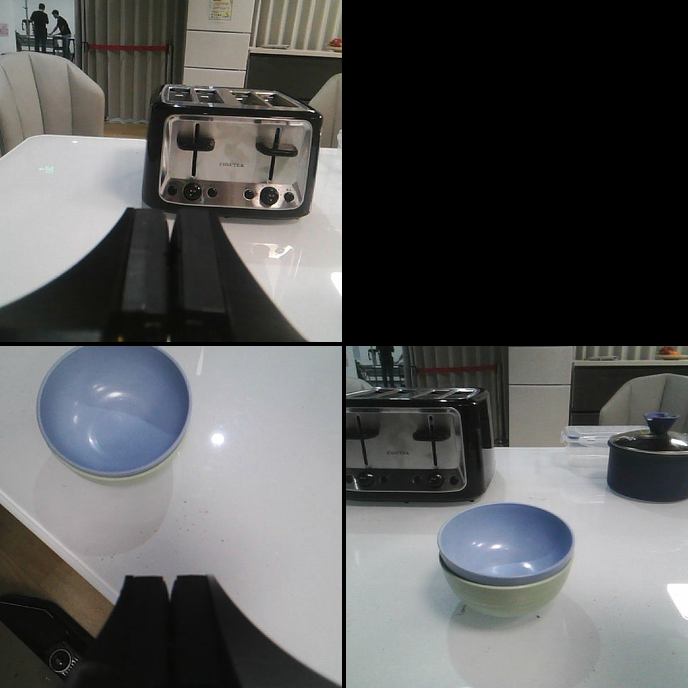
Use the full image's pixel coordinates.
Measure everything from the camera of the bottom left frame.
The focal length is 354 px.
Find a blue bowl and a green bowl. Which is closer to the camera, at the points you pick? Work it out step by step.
Blue bowl: at (114, 407), depth ≈ 36.8 cm
Green bowl: at (144, 469), depth ≈ 29.1 cm
Comparison: 29.1 < 36.8
Closer to the camera: green bowl
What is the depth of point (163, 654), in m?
0.076
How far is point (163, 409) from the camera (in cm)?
35.1
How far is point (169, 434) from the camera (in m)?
0.345
